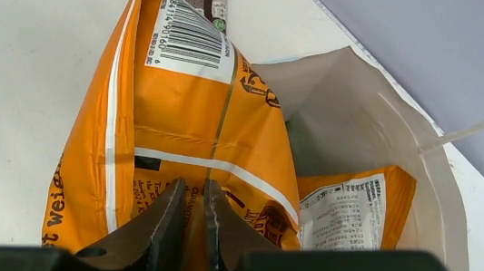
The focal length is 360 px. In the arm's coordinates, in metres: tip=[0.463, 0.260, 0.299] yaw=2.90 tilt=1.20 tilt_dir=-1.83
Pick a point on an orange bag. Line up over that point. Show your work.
Orange bag: pixel (183, 107)
Where the gripper would land: (195, 188)
Error right in the image ~ -0.005 m
Error up in the image ~ 0.029 m
Image right, in the arm's axes = (cos(yaw), sin(yaw)) = (cos(2.90), sin(2.90)) = (-0.971, 0.239)
Image up, in the arm's axes = (-sin(yaw), cos(yaw)) = (-0.239, -0.971)
Move = error right * image right + error up * image up = -0.005 * (-0.971, 0.239) + 0.029 * (-0.239, -0.971) = (-0.002, -0.029) m
Goal = tip + move = (0.463, 0.260) + (-0.002, -0.029) = (0.461, 0.231) m
Length of the move = sqrt((-0.002)**2 + (-0.029)**2) = 0.029 m
Already lined up (within 0.02 m)? 0.029 >= 0.02, so no
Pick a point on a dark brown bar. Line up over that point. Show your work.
Dark brown bar: pixel (207, 4)
Where the gripper would land: (195, 188)
Error right in the image ~ 0.011 m
Error up in the image ~ 0.306 m
Image right, in the arm's axes = (cos(yaw), sin(yaw)) = (cos(2.90), sin(2.90)) = (-0.971, 0.239)
Image up, in the arm's axes = (-sin(yaw), cos(yaw)) = (-0.239, -0.971)
Move = error right * image right + error up * image up = 0.011 * (-0.971, 0.239) + 0.306 * (-0.239, -0.971) = (-0.084, -0.294) m
Goal = tip + move = (0.463, 0.260) + (-0.084, -0.294) = (0.379, -0.034) m
Length of the move = sqrt((-0.084)**2 + (-0.294)**2) = 0.306 m
Already lined up (within 0.02 m)? 0.306 >= 0.02, so no
